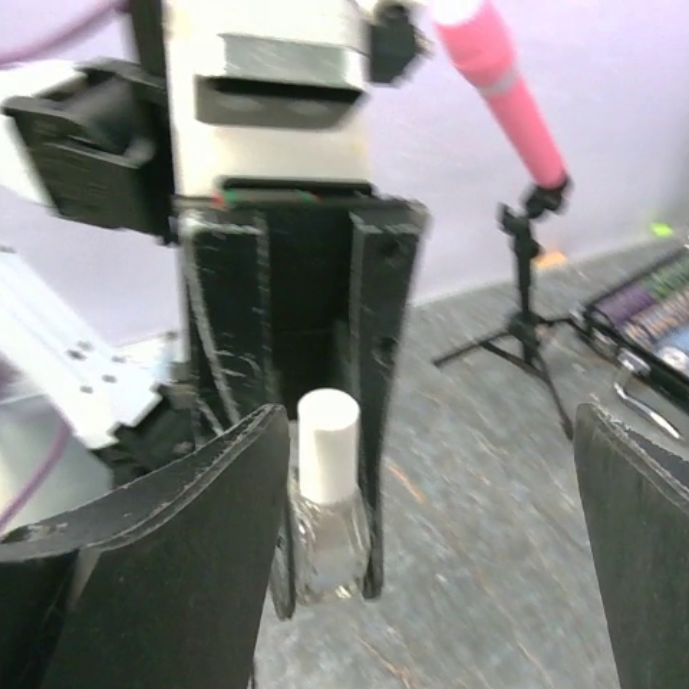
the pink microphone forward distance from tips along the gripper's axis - 35.5 cm
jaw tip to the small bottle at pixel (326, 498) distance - 4.9 cm
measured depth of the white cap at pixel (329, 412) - 16.6 cm
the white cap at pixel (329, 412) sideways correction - 2.8 cm to the left
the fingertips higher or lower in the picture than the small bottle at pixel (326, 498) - higher
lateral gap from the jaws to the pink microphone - 4.8 cm to the right
